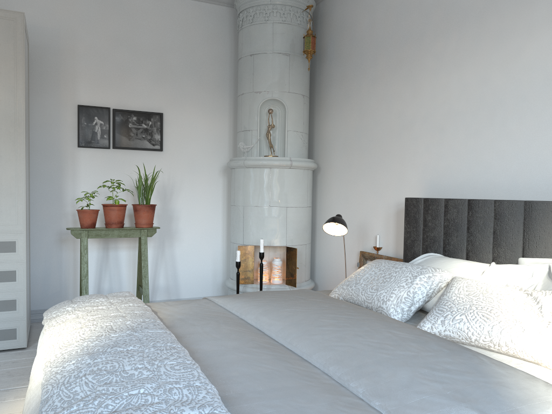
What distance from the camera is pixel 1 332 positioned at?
3084mm

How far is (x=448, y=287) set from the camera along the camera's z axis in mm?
1909

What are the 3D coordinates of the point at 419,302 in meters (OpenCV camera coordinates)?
(0.60, 0.37, 2.01)

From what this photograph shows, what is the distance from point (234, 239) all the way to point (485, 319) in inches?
103

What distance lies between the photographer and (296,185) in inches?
153

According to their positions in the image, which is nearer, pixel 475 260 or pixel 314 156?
pixel 475 260

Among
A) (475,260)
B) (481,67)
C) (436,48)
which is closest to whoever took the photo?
(475,260)

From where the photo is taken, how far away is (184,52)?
13.8 ft

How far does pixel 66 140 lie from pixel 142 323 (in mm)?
2743

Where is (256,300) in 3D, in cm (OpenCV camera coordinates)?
(-8, 36, 206)

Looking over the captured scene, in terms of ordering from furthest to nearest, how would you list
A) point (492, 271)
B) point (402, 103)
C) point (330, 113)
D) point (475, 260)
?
point (330, 113)
point (402, 103)
point (475, 260)
point (492, 271)

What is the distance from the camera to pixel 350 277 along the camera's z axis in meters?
2.32

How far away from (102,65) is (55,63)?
36 centimetres

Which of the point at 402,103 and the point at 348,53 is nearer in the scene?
the point at 402,103

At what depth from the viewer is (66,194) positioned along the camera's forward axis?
3878mm

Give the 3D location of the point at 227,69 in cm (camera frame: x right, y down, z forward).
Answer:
(-44, -135, 440)

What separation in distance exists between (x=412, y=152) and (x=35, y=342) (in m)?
2.87

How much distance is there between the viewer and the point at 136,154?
13.4 feet

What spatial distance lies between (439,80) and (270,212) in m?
1.59

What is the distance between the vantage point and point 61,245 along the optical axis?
153 inches

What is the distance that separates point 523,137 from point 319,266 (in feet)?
7.26

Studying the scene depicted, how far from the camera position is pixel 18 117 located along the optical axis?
306cm
